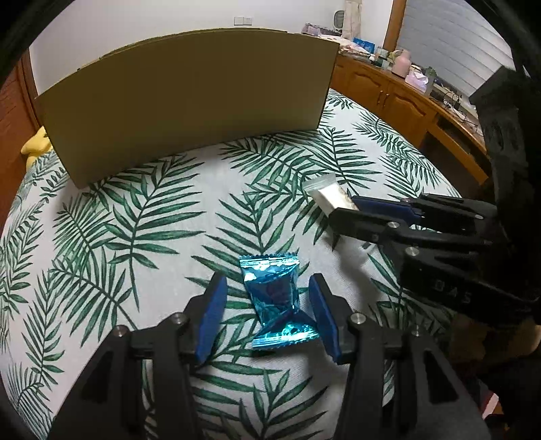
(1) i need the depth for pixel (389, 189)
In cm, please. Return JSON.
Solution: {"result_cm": 20.1}
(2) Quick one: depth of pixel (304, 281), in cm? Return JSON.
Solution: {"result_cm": 13.4}
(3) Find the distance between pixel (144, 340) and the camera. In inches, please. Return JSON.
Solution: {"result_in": 2.4}
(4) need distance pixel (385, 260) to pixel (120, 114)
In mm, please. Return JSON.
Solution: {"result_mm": 260}
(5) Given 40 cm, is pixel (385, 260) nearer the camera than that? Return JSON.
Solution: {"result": true}
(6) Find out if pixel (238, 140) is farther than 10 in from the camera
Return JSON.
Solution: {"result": false}
